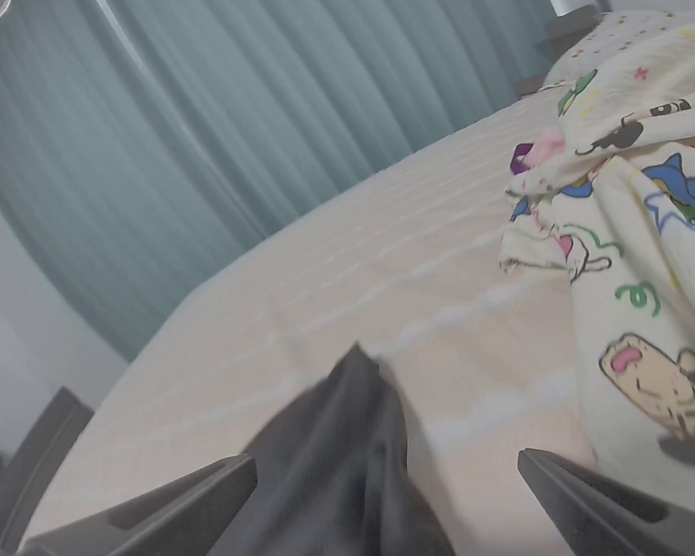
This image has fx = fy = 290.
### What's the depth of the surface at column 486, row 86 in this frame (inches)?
The surface at column 486, row 86 appears at a camera distance of 42.8 in.

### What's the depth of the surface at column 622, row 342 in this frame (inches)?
The surface at column 622, row 342 appears at a camera distance of 3.1 in.

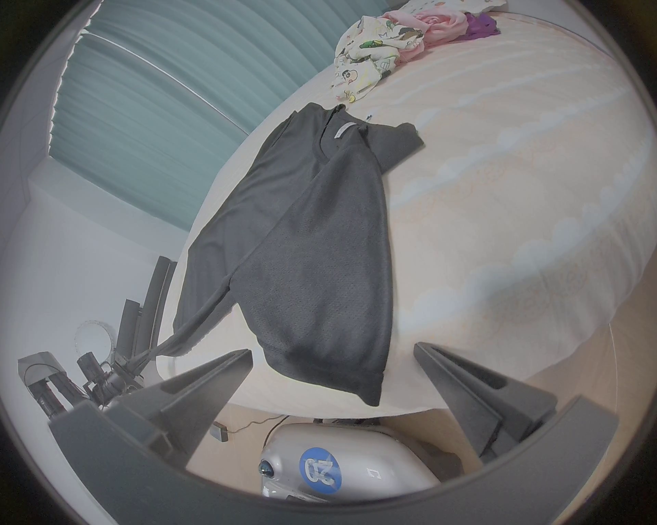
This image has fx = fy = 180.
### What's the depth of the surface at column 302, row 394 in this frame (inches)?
The surface at column 302, row 394 appears at a camera distance of 4.3 in.

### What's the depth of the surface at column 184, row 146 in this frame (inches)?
The surface at column 184, row 146 appears at a camera distance of 48.6 in.

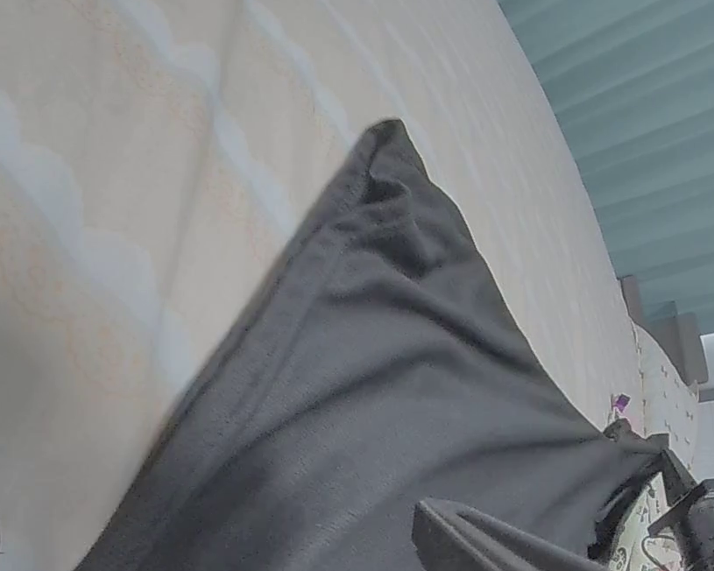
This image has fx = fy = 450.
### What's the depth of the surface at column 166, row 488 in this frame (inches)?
The surface at column 166, row 488 appears at a camera distance of 4.2 in.

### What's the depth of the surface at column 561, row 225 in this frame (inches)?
The surface at column 561, row 225 appears at a camera distance of 28.2 in.

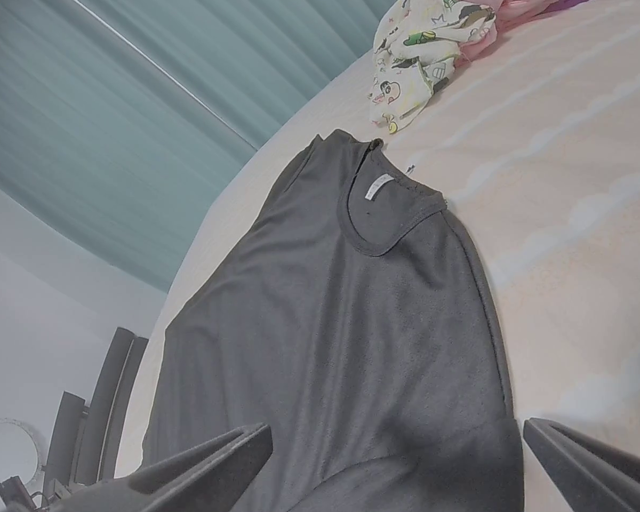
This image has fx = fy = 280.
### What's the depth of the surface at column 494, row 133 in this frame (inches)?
The surface at column 494, row 133 appears at a camera distance of 7.4 in.

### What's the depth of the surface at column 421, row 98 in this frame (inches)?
The surface at column 421, row 98 appears at a camera distance of 11.4 in.

